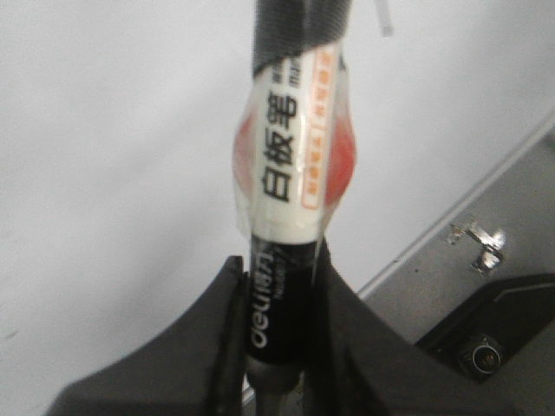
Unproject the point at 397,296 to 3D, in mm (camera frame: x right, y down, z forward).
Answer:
(298, 270, 1065)

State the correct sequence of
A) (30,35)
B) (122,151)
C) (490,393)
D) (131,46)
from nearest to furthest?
(490,393) → (30,35) → (131,46) → (122,151)

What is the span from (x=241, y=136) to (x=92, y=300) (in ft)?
0.674

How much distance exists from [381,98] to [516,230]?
3.102ft

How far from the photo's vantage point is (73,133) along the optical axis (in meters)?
0.200

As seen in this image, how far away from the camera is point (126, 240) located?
0.245 m

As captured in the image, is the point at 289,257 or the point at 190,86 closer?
the point at 289,257

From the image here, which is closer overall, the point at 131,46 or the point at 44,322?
the point at 131,46

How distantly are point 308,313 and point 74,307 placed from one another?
0.200 m

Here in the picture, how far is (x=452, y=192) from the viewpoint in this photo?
39.3 cm

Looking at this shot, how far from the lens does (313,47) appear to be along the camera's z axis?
83 millimetres

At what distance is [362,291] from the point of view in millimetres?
403

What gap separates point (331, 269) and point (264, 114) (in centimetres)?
4.4

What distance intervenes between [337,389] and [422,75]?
0.269 m

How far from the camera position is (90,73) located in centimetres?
19.0

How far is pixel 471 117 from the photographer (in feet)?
1.138

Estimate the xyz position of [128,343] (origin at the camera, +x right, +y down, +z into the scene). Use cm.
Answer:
(-10.1, 10.5, 28.9)

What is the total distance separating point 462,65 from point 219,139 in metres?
0.191

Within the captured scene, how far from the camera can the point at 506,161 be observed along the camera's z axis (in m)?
0.406

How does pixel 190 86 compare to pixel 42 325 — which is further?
pixel 42 325

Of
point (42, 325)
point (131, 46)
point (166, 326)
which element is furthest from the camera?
point (166, 326)

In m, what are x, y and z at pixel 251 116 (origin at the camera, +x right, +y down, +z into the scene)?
(-0.006, -0.015, 0.091)

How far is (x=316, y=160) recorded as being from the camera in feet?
0.295
